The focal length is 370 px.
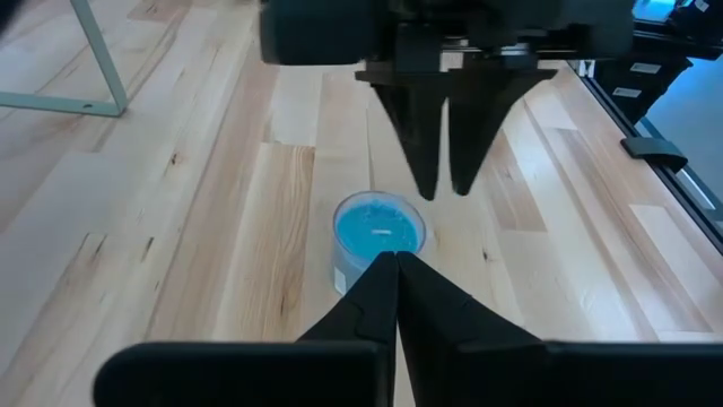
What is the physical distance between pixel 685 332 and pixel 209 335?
304 millimetres

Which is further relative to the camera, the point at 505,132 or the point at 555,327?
the point at 505,132

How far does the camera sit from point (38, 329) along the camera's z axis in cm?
18.9

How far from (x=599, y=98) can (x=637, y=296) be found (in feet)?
0.952

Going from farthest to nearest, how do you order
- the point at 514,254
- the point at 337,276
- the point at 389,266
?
1. the point at 514,254
2. the point at 337,276
3. the point at 389,266

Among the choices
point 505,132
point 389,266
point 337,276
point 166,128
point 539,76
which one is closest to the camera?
point 389,266

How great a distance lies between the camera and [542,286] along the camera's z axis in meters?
0.252

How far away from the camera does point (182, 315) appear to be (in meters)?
0.205

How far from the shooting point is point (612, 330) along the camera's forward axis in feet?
0.776

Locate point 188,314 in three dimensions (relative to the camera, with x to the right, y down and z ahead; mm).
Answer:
(-100, 61, 206)

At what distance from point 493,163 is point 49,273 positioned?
33.4 centimetres

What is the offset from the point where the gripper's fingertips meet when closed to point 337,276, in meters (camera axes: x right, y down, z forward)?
(-0.027, 0.024, 0.120)

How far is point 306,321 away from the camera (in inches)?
8.38

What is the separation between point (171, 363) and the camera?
0.035m

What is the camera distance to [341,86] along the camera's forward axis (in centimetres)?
38.3

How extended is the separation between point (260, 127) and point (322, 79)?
0.339ft

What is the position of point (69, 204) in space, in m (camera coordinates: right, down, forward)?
(-0.197, -0.002, 0.242)

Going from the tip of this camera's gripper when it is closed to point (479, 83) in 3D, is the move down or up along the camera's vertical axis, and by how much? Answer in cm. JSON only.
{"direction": "up", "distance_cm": 8.4}

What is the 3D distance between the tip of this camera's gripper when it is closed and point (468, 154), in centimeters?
11.9

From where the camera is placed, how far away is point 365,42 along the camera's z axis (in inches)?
6.48

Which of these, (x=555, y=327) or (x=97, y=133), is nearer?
(x=555, y=327)

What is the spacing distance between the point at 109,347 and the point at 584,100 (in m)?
0.515

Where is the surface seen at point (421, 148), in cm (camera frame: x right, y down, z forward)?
(3.3, -3.4, 21.1)

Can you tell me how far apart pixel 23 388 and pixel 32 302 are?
0.154 ft

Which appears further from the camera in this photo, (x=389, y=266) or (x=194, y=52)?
(x=194, y=52)

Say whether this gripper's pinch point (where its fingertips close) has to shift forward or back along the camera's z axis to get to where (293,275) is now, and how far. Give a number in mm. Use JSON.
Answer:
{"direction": "forward", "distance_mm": 121}

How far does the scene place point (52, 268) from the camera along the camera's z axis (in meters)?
0.212
